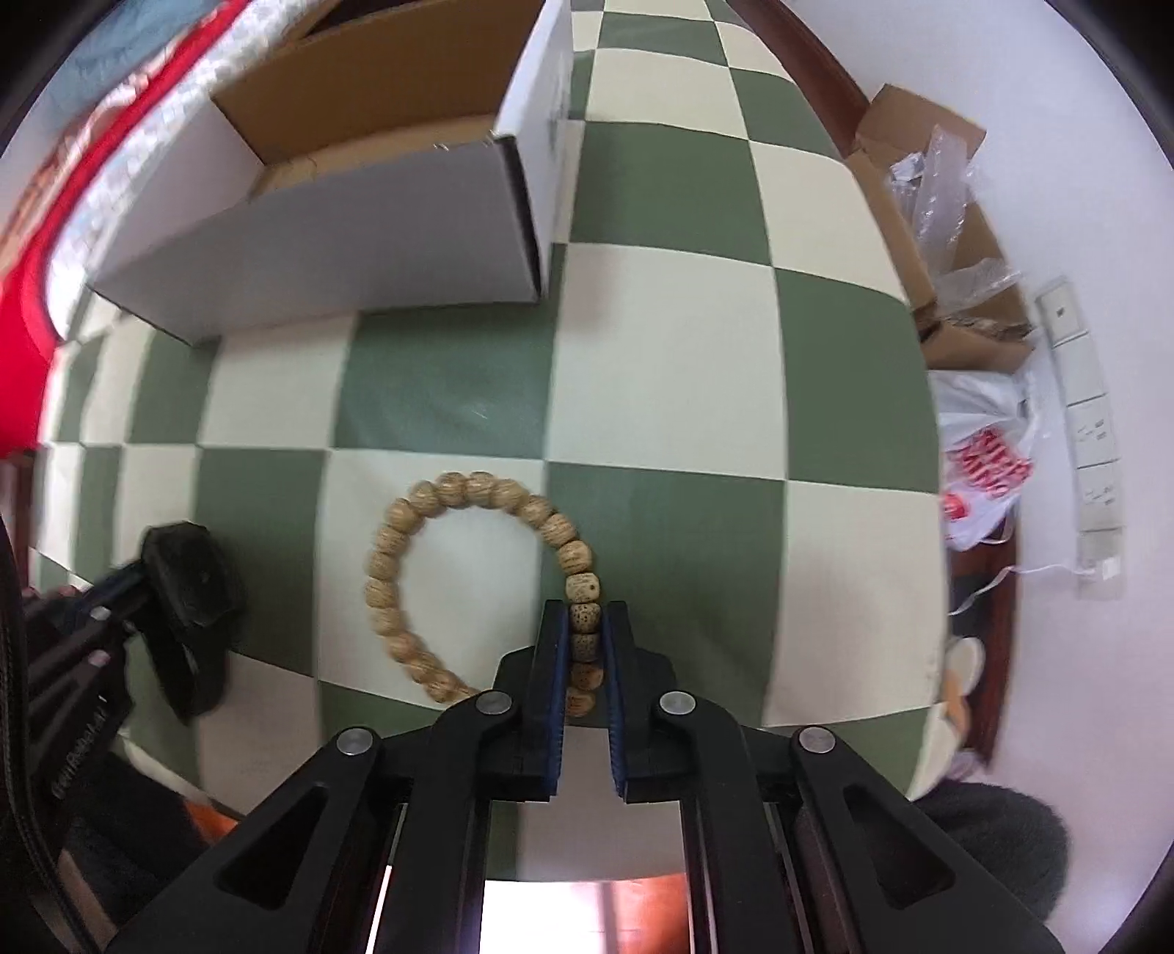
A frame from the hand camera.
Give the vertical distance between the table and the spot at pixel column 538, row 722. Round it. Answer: It's 2 inches up.
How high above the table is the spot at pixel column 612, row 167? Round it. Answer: It's 0 inches up.
